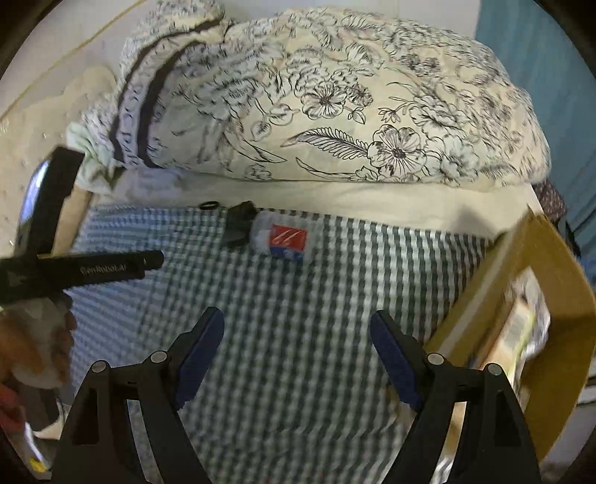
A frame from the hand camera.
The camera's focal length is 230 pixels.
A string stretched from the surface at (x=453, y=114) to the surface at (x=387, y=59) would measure 4.9 inches.
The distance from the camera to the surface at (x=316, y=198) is 13.7 inches.
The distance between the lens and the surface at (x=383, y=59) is 9.3 inches.
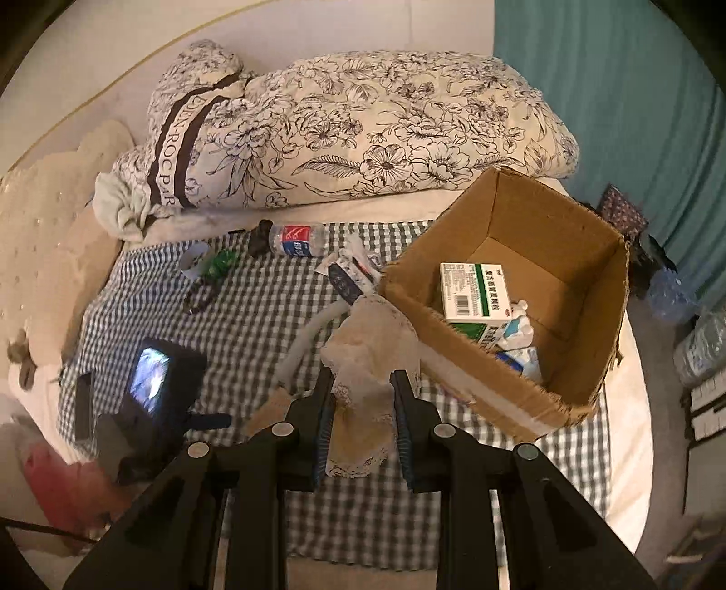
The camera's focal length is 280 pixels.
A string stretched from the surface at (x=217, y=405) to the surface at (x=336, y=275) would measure 10.4 inches.
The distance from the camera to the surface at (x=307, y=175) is 20.0 inches.
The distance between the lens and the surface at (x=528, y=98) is 21.3 inches.
